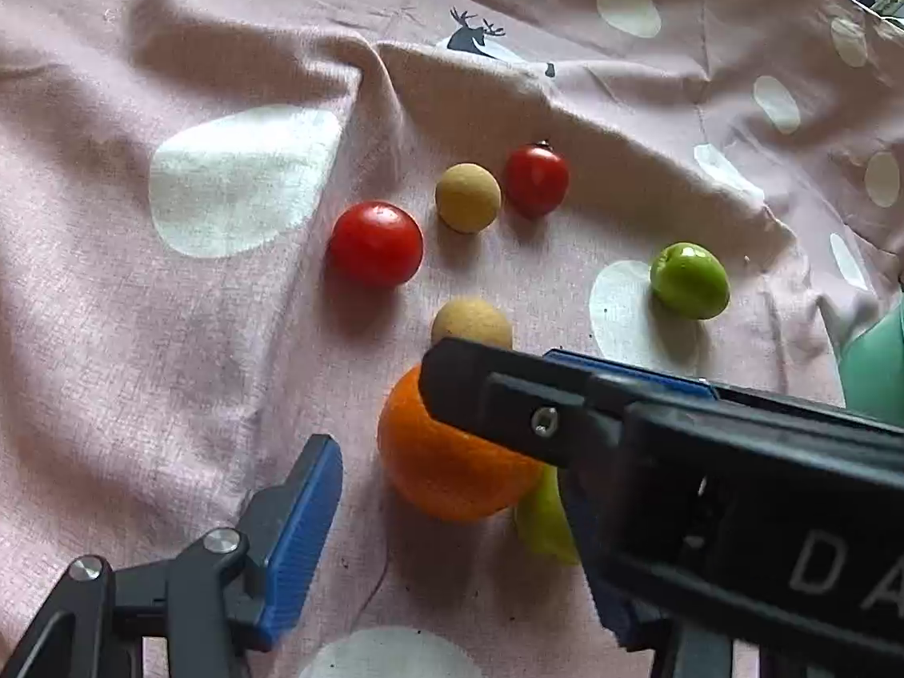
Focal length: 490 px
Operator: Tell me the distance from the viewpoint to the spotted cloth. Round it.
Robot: 11cm from the camera.
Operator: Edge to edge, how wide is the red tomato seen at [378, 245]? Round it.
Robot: Just about 3cm.
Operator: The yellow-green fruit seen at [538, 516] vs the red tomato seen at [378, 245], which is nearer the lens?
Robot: The nearer one is the yellow-green fruit.
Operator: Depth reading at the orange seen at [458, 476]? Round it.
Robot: Close to 11cm.
